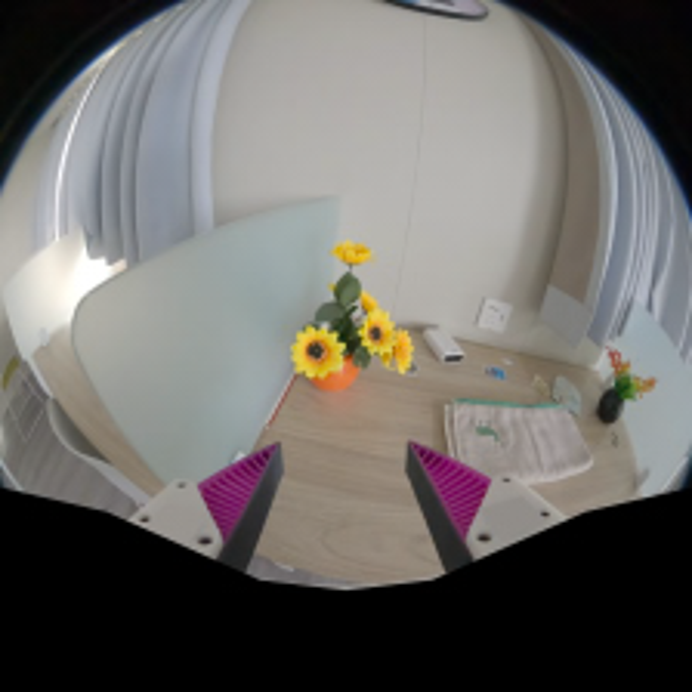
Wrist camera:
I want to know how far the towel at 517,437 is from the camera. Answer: 42.2 cm
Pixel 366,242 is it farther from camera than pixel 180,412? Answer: Yes
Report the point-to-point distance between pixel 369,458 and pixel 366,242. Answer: 48.4 cm
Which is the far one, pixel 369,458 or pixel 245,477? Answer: Pixel 369,458
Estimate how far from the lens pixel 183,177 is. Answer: 49.0 cm
